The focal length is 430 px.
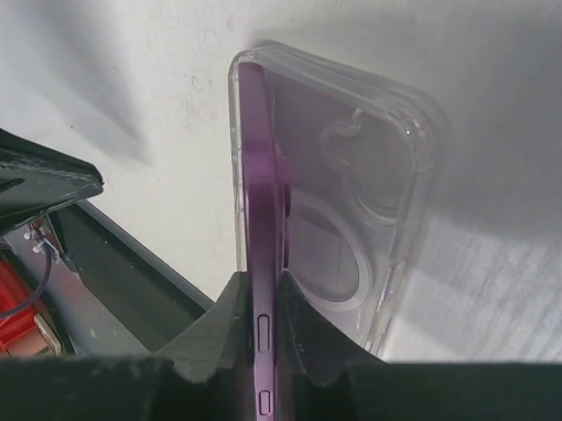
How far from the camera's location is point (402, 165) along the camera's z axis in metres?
0.128

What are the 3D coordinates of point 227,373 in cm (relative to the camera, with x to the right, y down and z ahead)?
(-0.8, 2.5, 6.3)

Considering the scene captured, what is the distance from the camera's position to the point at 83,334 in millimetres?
685

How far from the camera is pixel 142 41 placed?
18.8cm

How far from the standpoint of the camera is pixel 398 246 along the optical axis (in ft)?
0.472

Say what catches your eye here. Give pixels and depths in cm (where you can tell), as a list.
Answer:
- purple phone (258, 180): 9.2 cm
- clear phone case (360, 225)

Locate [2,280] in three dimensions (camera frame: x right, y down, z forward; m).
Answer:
(-0.521, 0.131, 0.778)

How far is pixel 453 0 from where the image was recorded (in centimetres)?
9.9

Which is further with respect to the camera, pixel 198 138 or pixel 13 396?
pixel 198 138

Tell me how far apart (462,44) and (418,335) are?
0.101m

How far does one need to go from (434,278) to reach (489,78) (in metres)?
0.065

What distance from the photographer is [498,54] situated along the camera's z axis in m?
0.098

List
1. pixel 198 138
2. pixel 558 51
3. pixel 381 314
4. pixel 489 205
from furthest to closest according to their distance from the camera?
pixel 198 138
pixel 381 314
pixel 489 205
pixel 558 51

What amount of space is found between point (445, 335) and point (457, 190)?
5.7 centimetres

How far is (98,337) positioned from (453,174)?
611mm

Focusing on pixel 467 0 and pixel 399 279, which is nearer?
pixel 467 0

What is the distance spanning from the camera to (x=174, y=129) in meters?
0.205

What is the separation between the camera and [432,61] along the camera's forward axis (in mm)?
109
